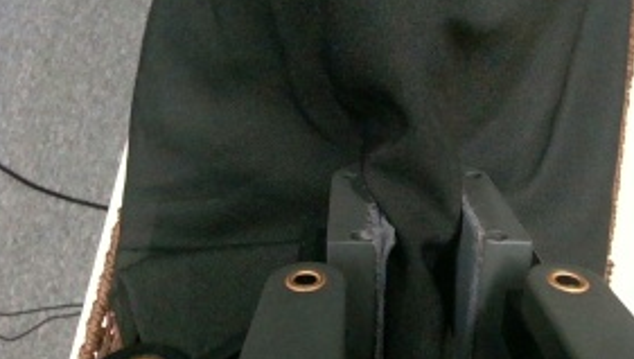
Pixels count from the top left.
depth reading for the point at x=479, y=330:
7.7cm
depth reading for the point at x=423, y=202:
8.8cm
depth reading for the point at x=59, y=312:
115.5cm
